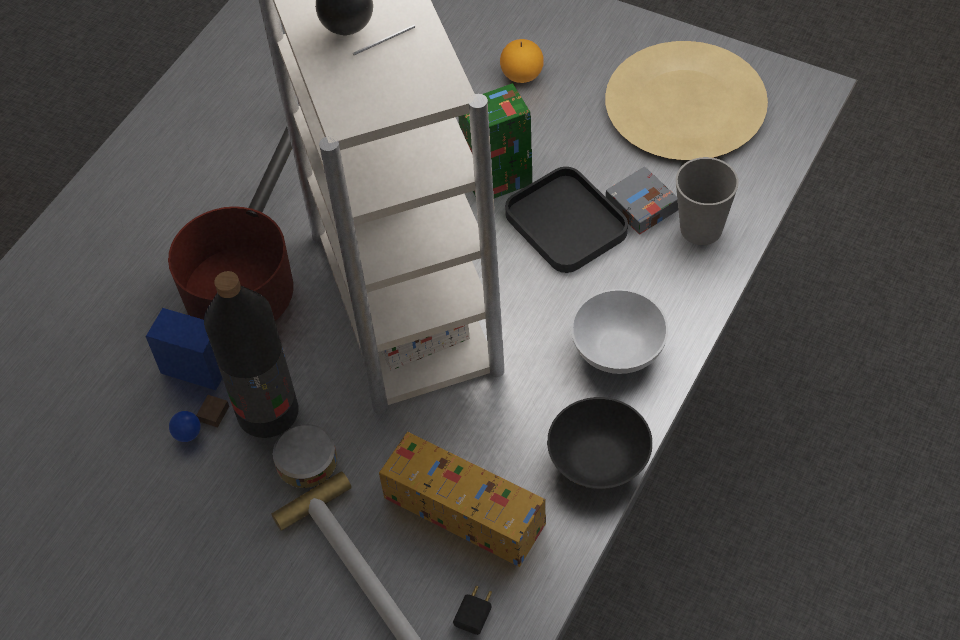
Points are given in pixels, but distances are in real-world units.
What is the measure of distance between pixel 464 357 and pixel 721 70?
0.69m

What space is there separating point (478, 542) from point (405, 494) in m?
0.12

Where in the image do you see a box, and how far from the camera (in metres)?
(463, 498), 1.943 metres

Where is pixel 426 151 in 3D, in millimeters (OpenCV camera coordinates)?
(-65, -205, 1820)

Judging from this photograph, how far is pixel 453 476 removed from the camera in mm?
1962

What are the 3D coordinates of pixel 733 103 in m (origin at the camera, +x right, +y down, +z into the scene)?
(0.406, -0.347, 2.401)

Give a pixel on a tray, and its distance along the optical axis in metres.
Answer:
[566, 219], 2.285 metres

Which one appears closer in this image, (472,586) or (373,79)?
(373,79)

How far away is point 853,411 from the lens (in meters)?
3.03

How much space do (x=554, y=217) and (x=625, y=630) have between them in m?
0.90

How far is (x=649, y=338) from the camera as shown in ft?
7.04

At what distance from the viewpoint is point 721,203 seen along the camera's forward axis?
7.057 feet

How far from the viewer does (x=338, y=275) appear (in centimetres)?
222.8

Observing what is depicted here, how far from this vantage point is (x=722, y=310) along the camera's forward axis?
2179 mm

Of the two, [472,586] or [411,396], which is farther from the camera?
[411,396]

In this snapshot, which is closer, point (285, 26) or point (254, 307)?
point (285, 26)

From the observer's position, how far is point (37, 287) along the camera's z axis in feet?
7.42

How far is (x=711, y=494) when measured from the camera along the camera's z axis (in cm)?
293.8

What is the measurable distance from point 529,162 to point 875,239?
4.149 feet
